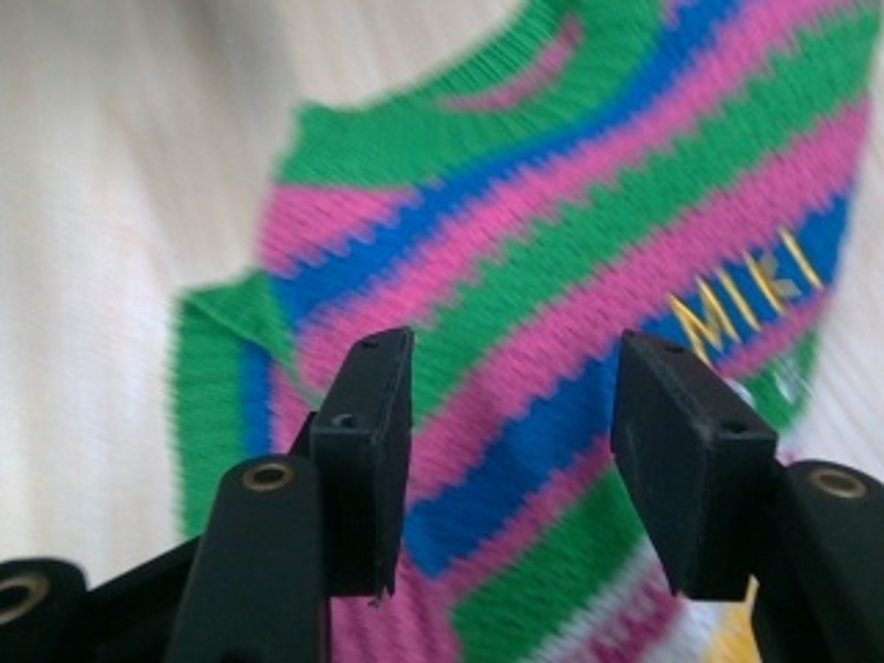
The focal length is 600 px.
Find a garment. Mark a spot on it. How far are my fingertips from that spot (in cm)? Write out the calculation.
Where the fingertips would meet: at (502, 366), depth ≈ 11.2 cm
Garment: at (592, 189), depth ≈ 14.0 cm
Forward = object depth - fingertip depth = 14.0 - 11.2 = 2.8 cm
Right of the fingertips ≈ 2.3 cm
Down from the fingertips ≈ -4.0 cm
Straight-line distance = √(forward² + right² + down²) = √(2.8² + 2.3² + (-4.0)²) = 5.4 cm
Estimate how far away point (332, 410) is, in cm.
7.6
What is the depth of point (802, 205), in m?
0.140
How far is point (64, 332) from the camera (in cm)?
15.5
